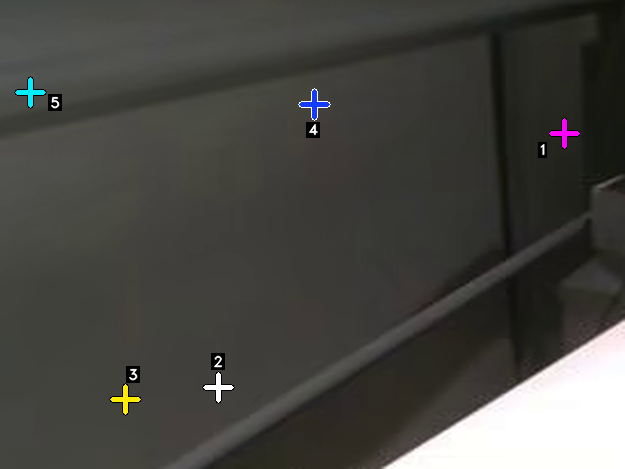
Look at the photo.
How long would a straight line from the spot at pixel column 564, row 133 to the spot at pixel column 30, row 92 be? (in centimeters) 125.1
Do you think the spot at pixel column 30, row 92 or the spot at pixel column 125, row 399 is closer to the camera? spot at pixel column 30, row 92
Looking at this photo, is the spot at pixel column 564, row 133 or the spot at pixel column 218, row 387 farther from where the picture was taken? spot at pixel column 564, row 133
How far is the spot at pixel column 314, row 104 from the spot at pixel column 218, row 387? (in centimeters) 38.1
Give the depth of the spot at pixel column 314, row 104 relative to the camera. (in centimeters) 117.8
